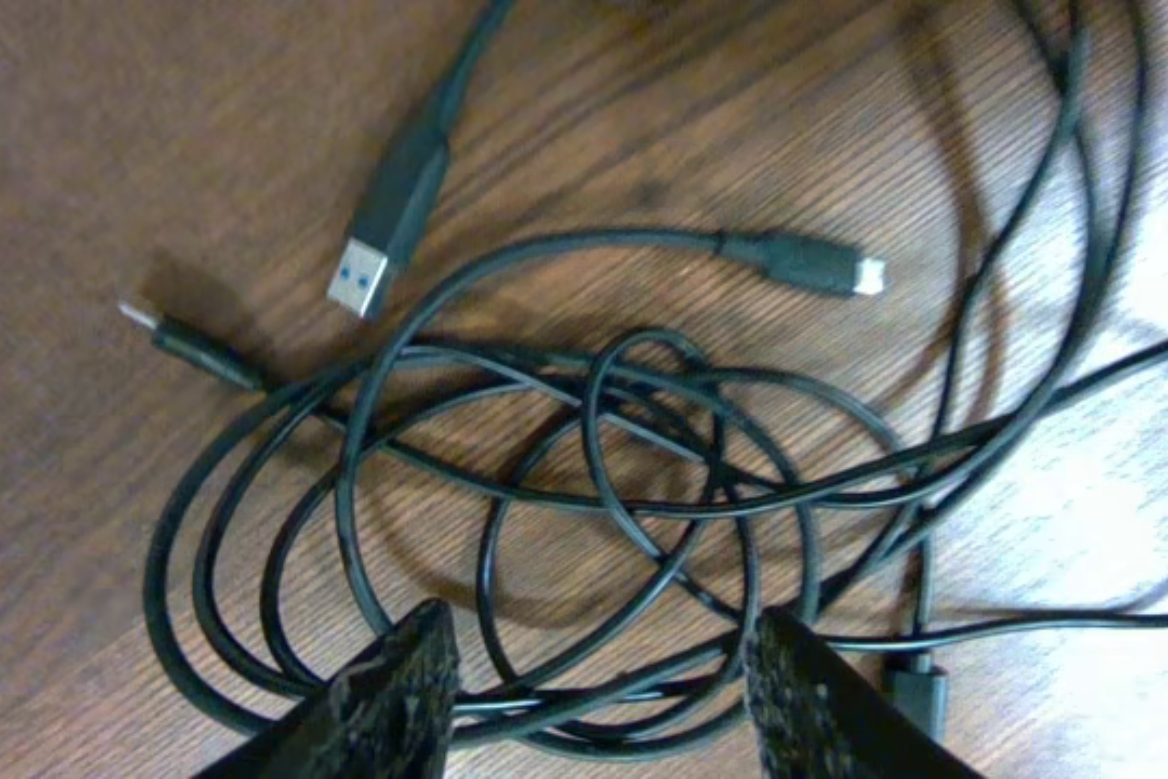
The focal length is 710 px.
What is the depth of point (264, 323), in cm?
15.2
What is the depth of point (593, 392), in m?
0.15
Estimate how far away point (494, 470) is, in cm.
16.2
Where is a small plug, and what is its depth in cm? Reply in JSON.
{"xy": [176, 336], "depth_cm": 14.2}
